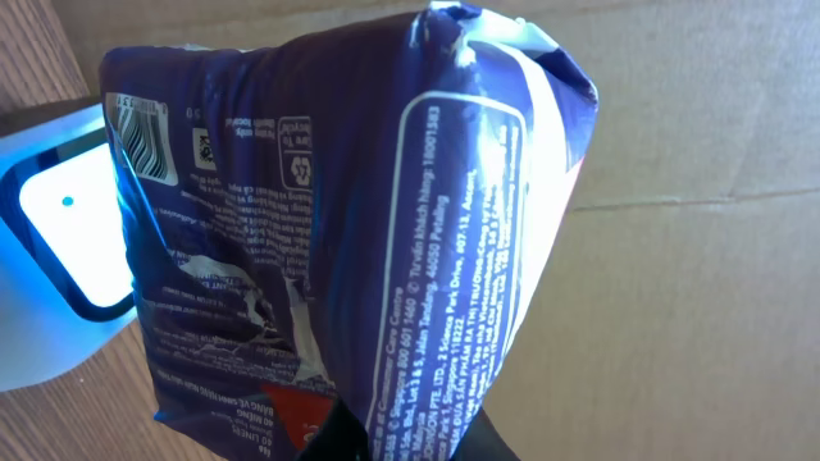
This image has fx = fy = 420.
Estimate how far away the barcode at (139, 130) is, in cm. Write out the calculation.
Actual size ≈ 2.0 cm
Edges: (135, 97), (147, 178)
Size in the image = √((147 − 135)² + (178 − 97)²) = 82 px
Distance from the camera = focal length × actual size / size in the image = 420 × 2.0 / 82 = 10.2 cm
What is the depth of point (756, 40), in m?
0.248
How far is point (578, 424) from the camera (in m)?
0.379
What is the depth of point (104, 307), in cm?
17.0
